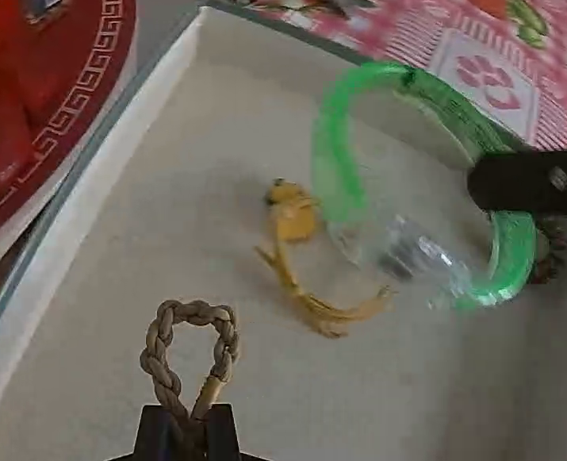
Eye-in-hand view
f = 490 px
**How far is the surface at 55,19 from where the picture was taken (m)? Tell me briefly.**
0.474 m, roughly.

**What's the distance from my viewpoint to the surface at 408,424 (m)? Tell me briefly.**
The depth is 0.168 m.

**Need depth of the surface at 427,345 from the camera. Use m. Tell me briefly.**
Approximately 0.184 m.

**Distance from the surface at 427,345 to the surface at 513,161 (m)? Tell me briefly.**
They're about 0.082 m apart.

